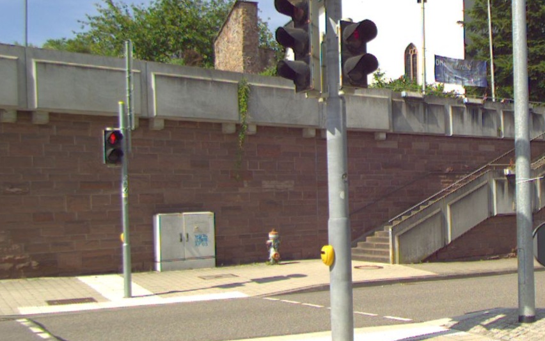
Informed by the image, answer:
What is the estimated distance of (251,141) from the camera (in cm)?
1726

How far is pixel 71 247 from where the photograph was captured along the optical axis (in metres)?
14.7

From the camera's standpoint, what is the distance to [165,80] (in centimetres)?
1560

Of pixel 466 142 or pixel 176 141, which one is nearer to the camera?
pixel 176 141

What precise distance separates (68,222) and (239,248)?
4.30m

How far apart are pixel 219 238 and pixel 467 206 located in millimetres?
6919

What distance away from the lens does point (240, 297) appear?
1082 centimetres

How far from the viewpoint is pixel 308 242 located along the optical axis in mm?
18107

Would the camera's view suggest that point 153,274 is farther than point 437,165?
No

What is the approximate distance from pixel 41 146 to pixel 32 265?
2444mm

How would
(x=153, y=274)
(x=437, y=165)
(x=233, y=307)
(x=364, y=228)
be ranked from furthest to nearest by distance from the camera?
(x=437, y=165) > (x=364, y=228) > (x=153, y=274) > (x=233, y=307)

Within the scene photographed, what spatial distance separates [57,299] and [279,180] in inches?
305

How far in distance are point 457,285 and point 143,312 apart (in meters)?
5.87

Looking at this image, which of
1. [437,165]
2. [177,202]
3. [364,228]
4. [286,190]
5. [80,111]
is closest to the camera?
[80,111]

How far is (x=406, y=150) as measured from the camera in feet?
65.4

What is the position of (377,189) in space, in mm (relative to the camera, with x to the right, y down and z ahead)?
(3286, 550, 19334)

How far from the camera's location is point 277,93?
17266mm

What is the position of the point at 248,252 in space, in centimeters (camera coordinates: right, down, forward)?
(-60, 211, 1702)

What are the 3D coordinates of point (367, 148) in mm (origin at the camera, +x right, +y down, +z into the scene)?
(2934, -665, 19225)

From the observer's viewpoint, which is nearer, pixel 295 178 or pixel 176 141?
pixel 176 141

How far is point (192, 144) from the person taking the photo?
16355 millimetres

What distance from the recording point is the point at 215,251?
16.5 m

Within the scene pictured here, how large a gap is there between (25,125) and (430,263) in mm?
9595
